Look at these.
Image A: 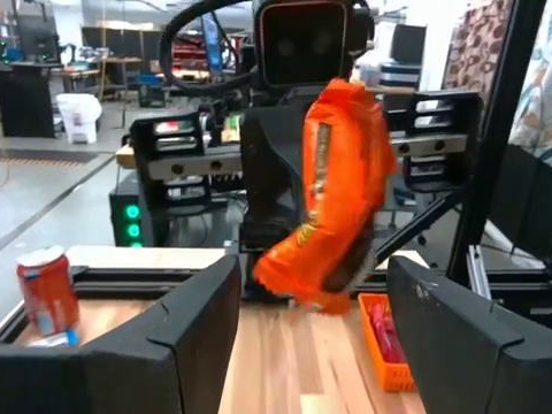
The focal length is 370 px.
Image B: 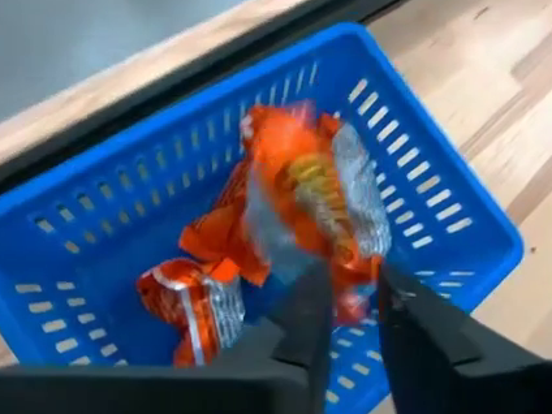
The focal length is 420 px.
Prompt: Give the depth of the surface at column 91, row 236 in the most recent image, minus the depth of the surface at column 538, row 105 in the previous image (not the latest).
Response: -6.9 feet.

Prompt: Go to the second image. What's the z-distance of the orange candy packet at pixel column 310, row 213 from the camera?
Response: 0.5 feet.

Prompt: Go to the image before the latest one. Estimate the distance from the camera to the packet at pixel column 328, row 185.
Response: 0.4 feet.

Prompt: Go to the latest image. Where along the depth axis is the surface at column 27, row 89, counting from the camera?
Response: 0.6 feet.

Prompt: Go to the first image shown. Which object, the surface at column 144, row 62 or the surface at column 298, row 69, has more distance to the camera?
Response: The surface at column 144, row 62.

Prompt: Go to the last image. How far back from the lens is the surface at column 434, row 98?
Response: 0.8 feet.

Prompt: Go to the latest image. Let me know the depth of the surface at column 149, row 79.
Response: 0.6 feet.

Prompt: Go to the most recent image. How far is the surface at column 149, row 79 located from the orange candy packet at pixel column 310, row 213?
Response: 0.3 feet.

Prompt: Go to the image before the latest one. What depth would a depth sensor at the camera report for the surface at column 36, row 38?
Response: 15.7 feet.

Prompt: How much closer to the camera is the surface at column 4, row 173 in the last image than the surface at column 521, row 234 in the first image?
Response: 7.6 feet.

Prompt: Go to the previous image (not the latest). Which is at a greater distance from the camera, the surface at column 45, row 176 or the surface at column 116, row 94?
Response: The surface at column 116, row 94.

